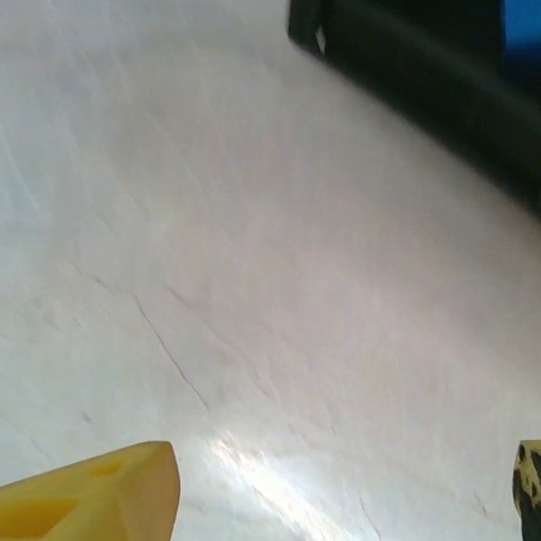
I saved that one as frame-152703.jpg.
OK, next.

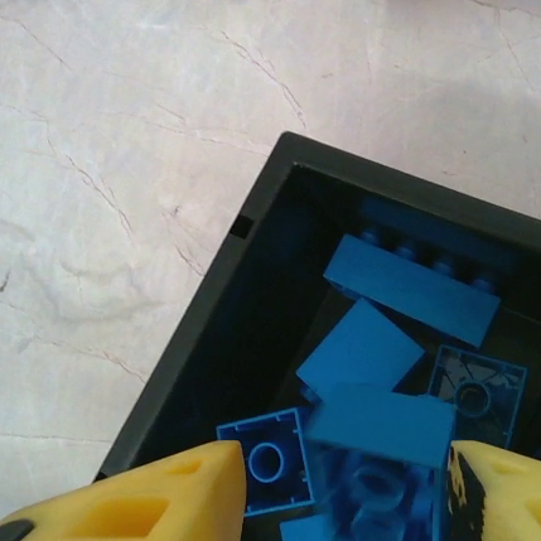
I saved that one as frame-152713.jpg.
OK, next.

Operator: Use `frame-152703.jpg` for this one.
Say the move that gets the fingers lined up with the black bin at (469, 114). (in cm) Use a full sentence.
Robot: Aligning the claw with the black bin at (469, 114) in the gripper frame takes 3.7cm to the right and 5.2cm up.
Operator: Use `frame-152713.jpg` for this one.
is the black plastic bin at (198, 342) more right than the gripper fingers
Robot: No.
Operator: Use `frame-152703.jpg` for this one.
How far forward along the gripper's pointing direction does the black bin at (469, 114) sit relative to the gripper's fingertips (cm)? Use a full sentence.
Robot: The forward distance from the fingertips along the approach axis to the black bin at (469, 114) is 8.2cm.
